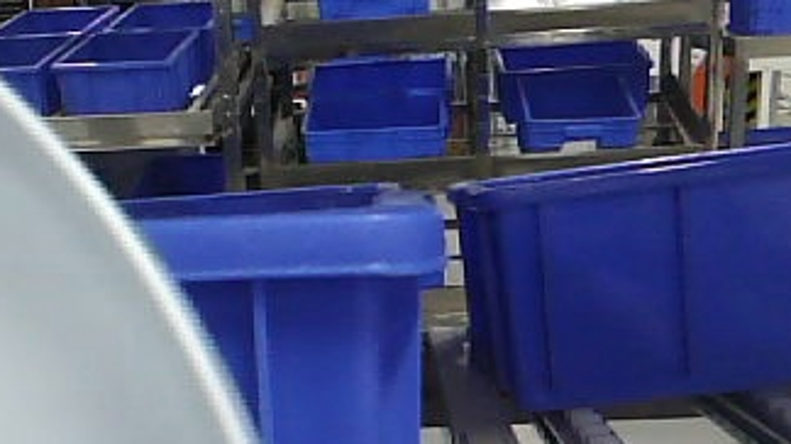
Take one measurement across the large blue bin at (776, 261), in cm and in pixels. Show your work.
Actual size: about 17.6 cm
Opposite edges: (765, 147), (789, 382)
Size in pixels = sqrt((789 - 765)^2 + (382 - 147)^2) = 236 px
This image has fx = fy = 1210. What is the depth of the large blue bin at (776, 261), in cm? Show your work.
Depth = focal length * actual size / size in pixels = 1210 * 17.6 / 236 = 90.2 cm
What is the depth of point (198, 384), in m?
0.131
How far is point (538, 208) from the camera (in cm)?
86.7
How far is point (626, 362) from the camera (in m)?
0.893
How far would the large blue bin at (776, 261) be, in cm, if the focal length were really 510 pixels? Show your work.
Depth = focal length * actual size / size in pixels = 510 * 17.6 / 236 = 38.0 cm
